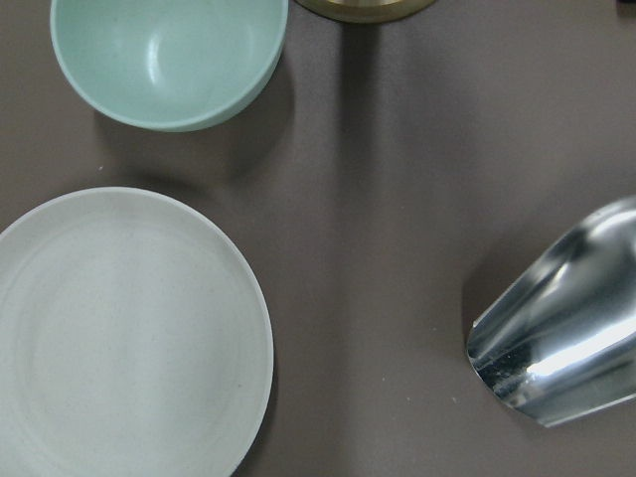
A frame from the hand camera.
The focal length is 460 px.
* **point <267, 168> distance from lens (cm):** 29.9
* **distance camera to point <90, 116> (cm):** 30.9
* **point <392, 256> camera range (cm):** 28.9
* **depth of point <564, 180> (cm):** 28.5
* **direct distance point <392, 256>–point <573, 54> (cm):** 17.4
* **point <580, 433> depth (cm):** 27.4
